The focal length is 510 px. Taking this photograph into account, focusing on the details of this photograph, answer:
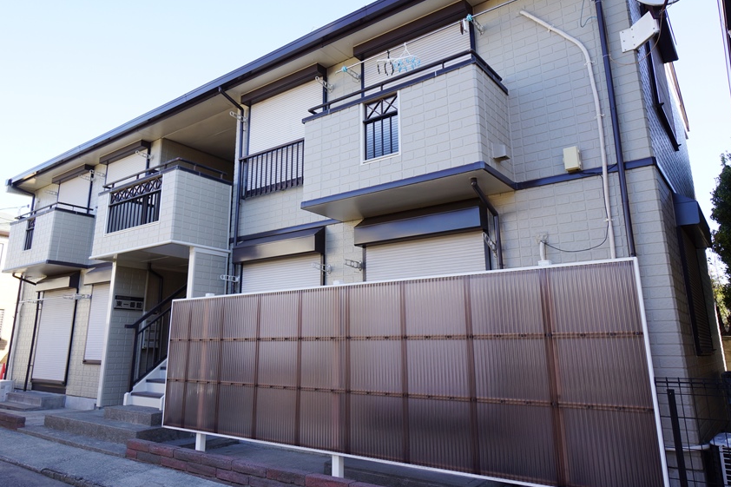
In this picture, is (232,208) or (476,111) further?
(232,208)

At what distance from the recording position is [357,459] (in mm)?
5744

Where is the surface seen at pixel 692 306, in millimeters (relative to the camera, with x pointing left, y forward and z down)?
(-4175, 6810, 792)

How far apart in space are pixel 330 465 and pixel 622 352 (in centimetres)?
353

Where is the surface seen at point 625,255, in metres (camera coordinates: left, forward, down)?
(-2.86, 5.80, 0.12)

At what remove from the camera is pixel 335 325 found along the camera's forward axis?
565cm

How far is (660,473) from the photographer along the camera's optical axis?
3746mm

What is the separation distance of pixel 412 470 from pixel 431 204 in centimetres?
344

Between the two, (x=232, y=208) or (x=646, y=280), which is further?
(x=232, y=208)

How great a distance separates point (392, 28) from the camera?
27.2ft

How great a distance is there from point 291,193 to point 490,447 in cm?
594

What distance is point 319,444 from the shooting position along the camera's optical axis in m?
5.48

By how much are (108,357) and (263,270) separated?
4.12 meters

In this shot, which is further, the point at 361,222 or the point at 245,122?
the point at 245,122

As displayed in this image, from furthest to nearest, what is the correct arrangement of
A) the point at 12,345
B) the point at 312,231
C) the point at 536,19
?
1. the point at 12,345
2. the point at 312,231
3. the point at 536,19

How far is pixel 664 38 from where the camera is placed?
872cm

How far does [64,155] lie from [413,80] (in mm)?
10998

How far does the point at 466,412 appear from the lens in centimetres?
464

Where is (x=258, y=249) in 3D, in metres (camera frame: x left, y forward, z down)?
(1.97, 9.17, 0.09)

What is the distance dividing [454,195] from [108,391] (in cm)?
830

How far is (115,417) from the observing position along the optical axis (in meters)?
8.45

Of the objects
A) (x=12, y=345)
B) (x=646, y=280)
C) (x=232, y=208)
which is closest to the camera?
(x=646, y=280)

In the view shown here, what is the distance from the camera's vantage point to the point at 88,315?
12050mm
